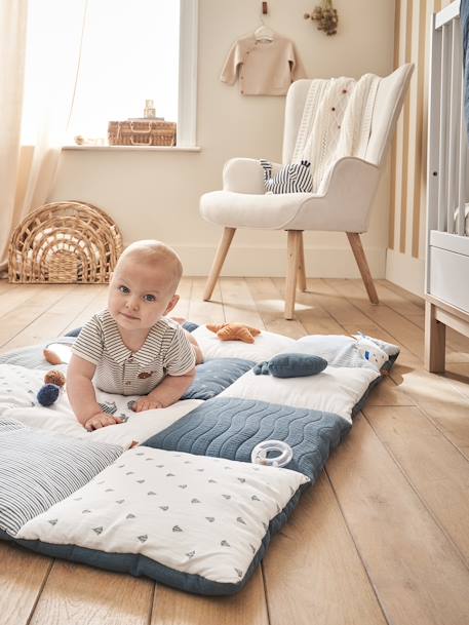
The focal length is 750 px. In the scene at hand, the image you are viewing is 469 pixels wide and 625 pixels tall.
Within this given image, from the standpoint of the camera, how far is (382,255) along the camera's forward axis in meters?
4.07

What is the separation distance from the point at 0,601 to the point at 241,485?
1.17ft

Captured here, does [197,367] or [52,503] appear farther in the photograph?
[197,367]

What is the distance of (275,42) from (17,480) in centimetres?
326

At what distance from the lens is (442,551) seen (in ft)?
3.33

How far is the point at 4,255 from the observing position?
3775 mm

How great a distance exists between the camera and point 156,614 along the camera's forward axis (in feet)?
2.81

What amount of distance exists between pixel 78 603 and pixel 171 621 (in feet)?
0.38

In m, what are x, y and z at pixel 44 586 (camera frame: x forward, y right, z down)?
(0.91, -0.23, 0.33)

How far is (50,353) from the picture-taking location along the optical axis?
1.85m

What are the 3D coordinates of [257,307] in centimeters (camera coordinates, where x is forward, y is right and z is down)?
(305, 9, -2)

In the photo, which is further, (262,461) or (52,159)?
(52,159)

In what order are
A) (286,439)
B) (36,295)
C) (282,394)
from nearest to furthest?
(286,439) → (282,394) → (36,295)

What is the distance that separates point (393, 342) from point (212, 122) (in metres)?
2.01

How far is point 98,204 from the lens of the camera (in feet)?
13.2

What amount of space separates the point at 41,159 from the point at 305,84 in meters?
1.37

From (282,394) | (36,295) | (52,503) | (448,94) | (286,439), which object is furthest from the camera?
(36,295)

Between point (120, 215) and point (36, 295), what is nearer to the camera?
point (36, 295)

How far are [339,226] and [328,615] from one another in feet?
7.25

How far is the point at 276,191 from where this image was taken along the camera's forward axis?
3336mm

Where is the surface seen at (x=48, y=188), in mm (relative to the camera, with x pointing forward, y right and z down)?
(3922, -969, -647)

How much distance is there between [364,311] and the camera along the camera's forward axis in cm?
299

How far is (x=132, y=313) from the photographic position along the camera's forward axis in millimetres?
1440
